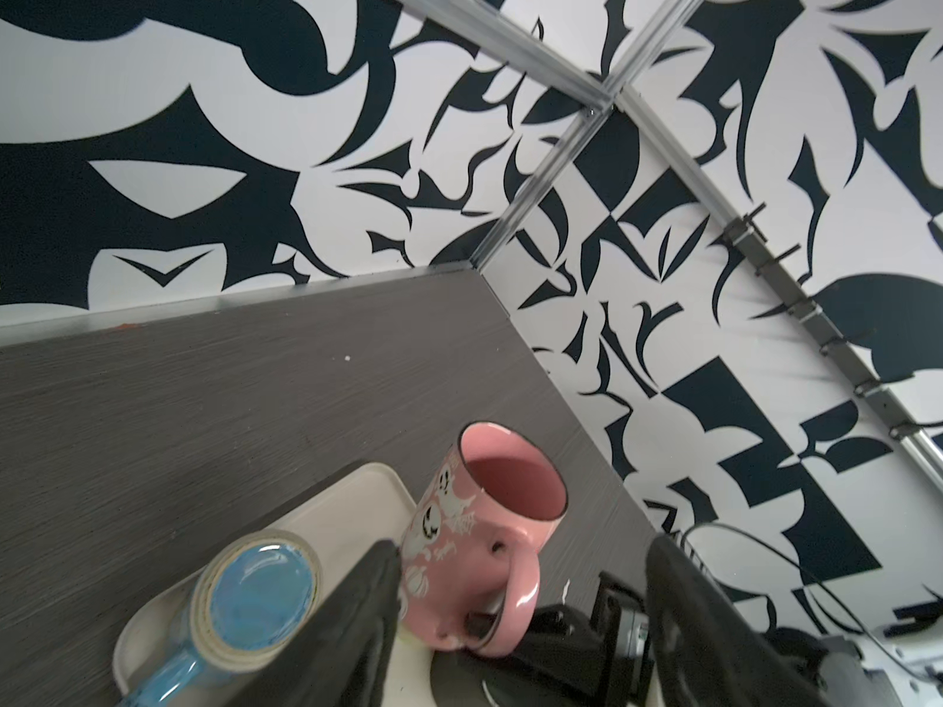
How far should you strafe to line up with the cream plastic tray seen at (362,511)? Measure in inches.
Lining my fingers up with the cream plastic tray seen at (362,511) takes a sideways move of 7in left.
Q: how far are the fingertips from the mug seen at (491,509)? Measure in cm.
The mug seen at (491,509) is located 14cm from the end effector's fingertips.
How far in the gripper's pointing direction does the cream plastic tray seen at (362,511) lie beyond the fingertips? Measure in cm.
The approach-axis offset between the TCP and the cream plastic tray seen at (362,511) is 28cm.
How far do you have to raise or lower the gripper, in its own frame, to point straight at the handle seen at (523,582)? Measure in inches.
The up/down offset of the handle seen at (523,582) from the tool axis, in the end effector's frame, is 4in down.
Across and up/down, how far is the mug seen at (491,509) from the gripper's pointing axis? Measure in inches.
To line the gripper up with the mug seen at (491,509) in its own frame, it should move 1in left and 4in down.
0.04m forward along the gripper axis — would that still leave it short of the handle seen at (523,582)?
Yes
